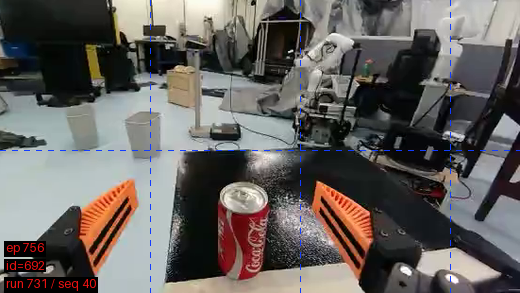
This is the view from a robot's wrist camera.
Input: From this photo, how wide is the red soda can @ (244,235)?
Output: 55 mm
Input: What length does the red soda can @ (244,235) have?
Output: 117 mm
